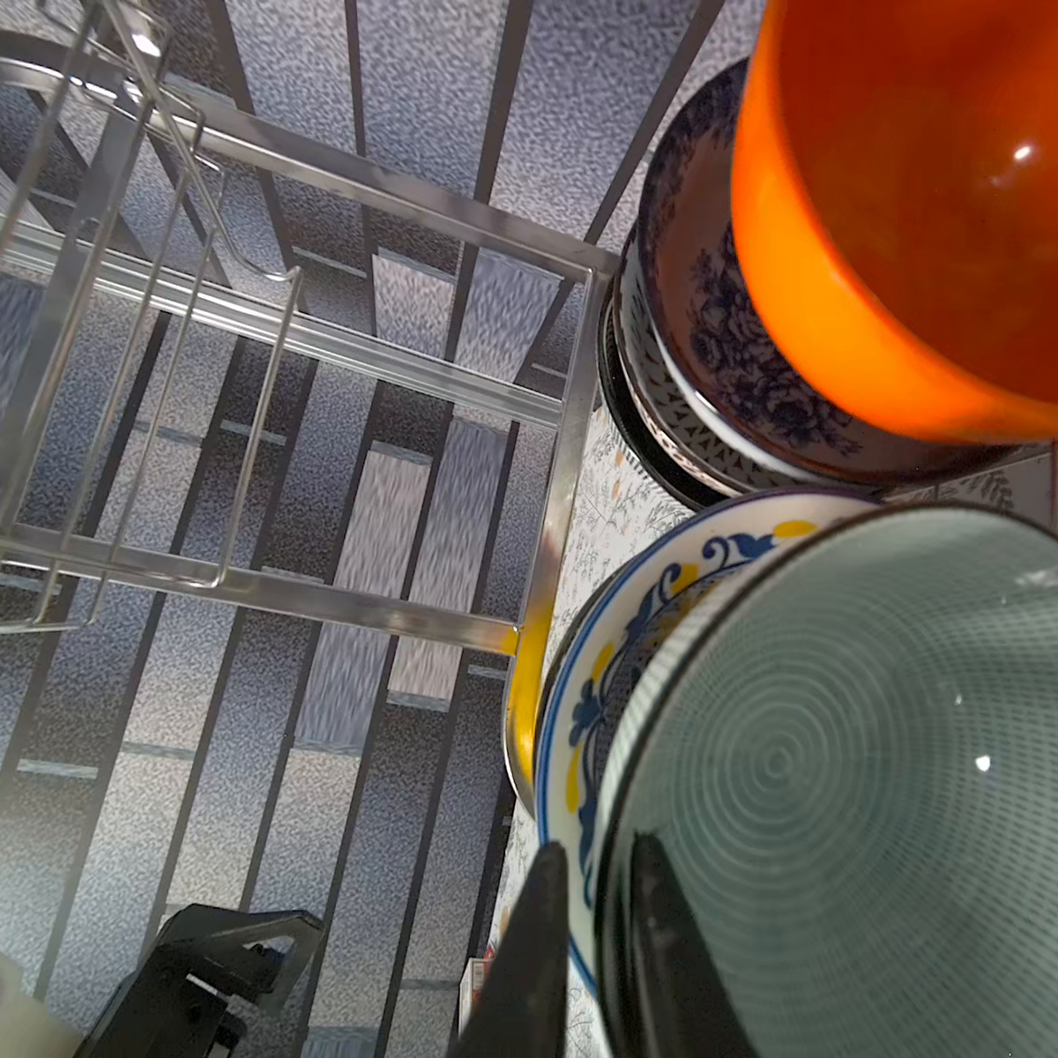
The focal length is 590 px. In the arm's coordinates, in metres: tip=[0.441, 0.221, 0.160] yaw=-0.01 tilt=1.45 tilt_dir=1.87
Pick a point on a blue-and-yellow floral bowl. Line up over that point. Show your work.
Blue-and-yellow floral bowl: at (733, 534)
Spot straight below the gripper: (997, 932)
Offset right in the picture ≈ 0.014 m (measured parallel to the ground, though from here the point appears left of the landing spot)
Offset up in the picture ≈ 0.069 m
Picture right, in the arm's axes = (cos(yaw), sin(yaw)) = (cos(-0.01), sin(-0.01)) = (1.000, -0.010)
Picture up, in the arm's axes = (-sin(yaw), cos(yaw)) = (0.010, 1.000)
Move = offset right × picture right + offset up × picture up = 0.014 × (1.000, -0.010) + 0.069 × (0.010, 1.000) = (0.015, 0.069) m
Target = tip + move = (0.441, 0.221) + (0.015, 0.069) = (0.456, 0.290) m
Distance to move = √(0.015² + 0.069²) = 0.071 m
Already lined up (within 0.02 m)? 0.071 ≥ 0.02, so no
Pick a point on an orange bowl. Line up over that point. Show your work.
Orange bowl: at (956, 137)
Spot straight below the gripper: (997, 932)
Offset right in the picture ≈ 0.092 m (measured parallel to the ground, though from here the point appears left of the landing spot)
Offset up in the picture ≈ 0.136 m
Picture right, in the arm's axes = (cos(yaw), sin(yaw)) = (cos(-0.01), sin(-0.01)) = (1.000, -0.010)
Picture up, in the arm's axes = (-sin(yaw), cos(yaw)) = (0.010, 1.000)
Move = offset right × picture right + offset up × picture up = 0.092 × (1.000, -0.010) + 0.136 × (0.010, 1.000) = (0.093, 0.135) m
Target = tip + move = (0.441, 0.221) + (0.093, 0.135) = (0.534, 0.356) m
Distance to move = √(0.093² + 0.135²) = 0.164 m
Already lined up (within 0.02 m)? 0.164 ≥ 0.02, so no
